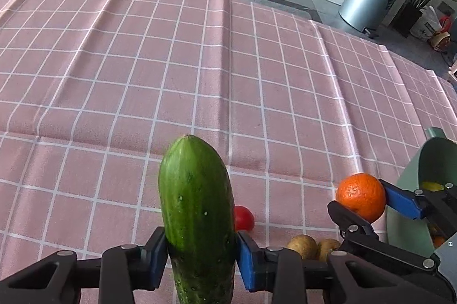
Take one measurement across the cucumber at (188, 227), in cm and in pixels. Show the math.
Physical size ~ 2.9 cm
Edge pixels: (164, 230), (233, 222)
Size in pixels = sqrt((233 - 164)**2 + (230 - 222)**2) = 69 px
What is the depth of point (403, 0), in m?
1.26
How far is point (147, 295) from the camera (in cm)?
20.6
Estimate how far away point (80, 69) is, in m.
0.30
